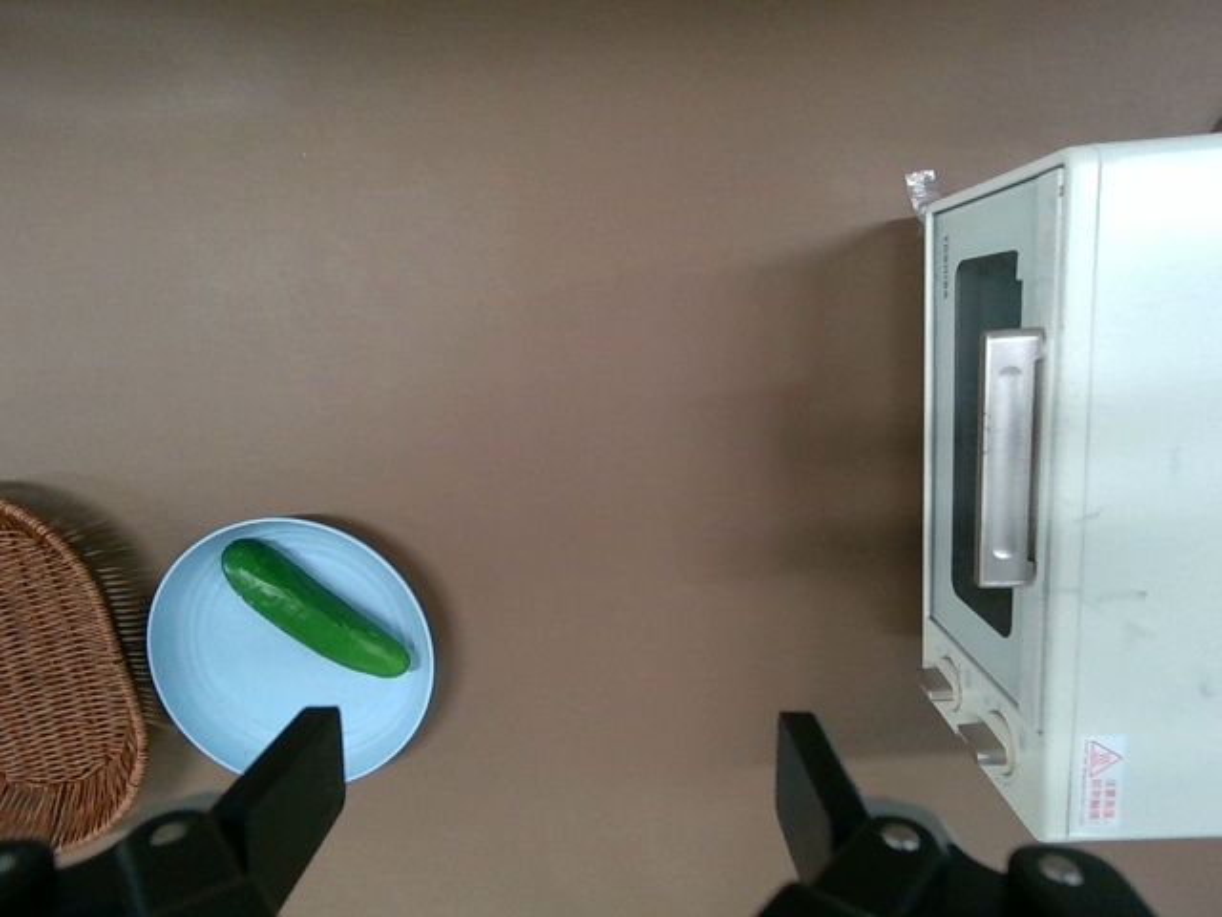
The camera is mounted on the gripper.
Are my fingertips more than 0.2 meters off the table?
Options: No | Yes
Yes
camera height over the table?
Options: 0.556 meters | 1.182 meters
0.556 meters
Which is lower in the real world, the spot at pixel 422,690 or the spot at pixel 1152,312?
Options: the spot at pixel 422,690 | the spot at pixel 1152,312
the spot at pixel 422,690
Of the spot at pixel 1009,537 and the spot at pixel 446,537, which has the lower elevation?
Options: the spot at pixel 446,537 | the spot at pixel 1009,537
the spot at pixel 446,537
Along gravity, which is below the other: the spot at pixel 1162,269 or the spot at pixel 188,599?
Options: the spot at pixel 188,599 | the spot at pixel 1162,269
the spot at pixel 188,599
